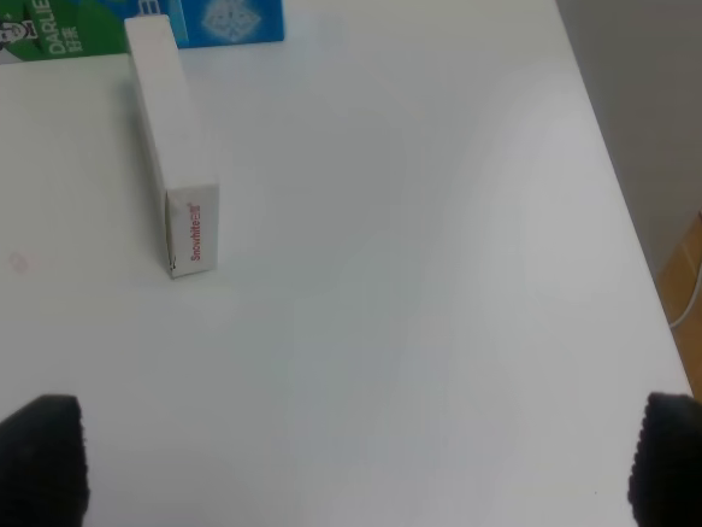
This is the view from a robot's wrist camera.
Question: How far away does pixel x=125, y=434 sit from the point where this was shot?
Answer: 37.9 centimeters

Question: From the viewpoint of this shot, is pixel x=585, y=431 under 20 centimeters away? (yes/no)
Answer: no

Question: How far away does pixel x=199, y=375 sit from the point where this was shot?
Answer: 40.1 centimeters

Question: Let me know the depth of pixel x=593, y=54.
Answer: 79.7 centimeters

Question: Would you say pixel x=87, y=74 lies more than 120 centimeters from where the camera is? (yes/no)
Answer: no

